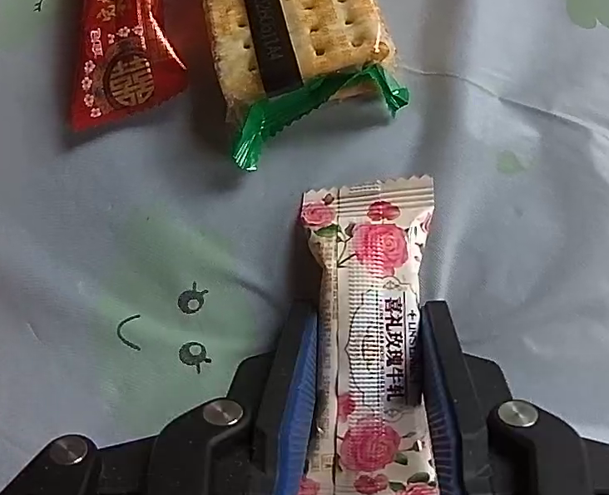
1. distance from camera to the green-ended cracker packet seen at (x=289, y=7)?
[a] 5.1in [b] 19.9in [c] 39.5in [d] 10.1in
[a] 5.1in
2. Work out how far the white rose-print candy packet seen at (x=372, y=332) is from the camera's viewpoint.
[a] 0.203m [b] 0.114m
[b] 0.114m
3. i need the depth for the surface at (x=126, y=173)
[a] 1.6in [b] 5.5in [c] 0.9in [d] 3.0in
[b] 5.5in
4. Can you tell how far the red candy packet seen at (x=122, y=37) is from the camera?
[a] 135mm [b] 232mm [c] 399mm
[a] 135mm
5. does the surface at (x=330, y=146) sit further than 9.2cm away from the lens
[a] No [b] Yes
[b] Yes
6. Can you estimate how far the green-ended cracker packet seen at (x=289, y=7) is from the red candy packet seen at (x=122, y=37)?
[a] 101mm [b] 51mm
[b] 51mm
